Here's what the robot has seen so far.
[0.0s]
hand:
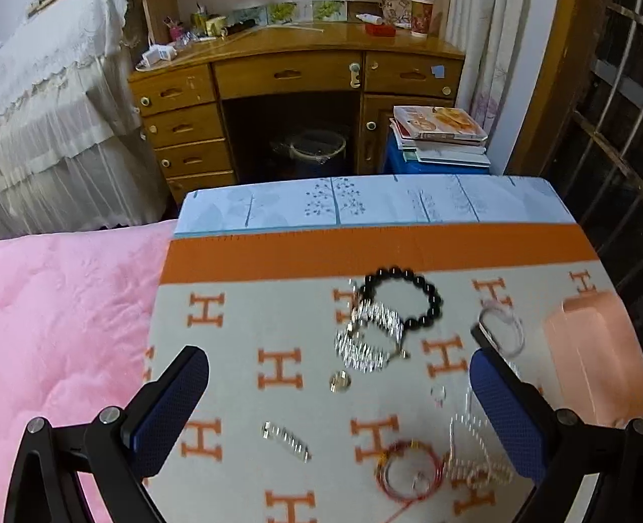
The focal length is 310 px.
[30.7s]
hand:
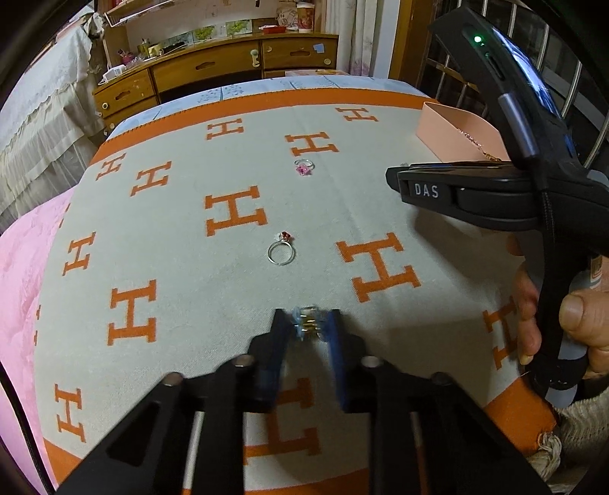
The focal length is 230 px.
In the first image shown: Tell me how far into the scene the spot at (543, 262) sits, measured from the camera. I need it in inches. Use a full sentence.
The camera sees the spot at (543, 262) at a depth of 14.3 in.
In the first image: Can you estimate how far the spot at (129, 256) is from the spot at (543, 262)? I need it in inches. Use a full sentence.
Between the spot at (543, 262) and the spot at (129, 256), the distance is 29.5 in.
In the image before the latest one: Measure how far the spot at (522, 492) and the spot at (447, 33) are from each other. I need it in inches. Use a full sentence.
The Euclidean distance from the spot at (522, 492) to the spot at (447, 33) measures 51.8 in.
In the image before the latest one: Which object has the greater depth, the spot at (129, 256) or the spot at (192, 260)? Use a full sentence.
Of the spot at (129, 256) and the spot at (192, 260), the one with the larger depth is the spot at (129, 256).
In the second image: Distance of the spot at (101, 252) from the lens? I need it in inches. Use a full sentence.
The estimated depth of the spot at (101, 252) from the camera is 6.0 in.
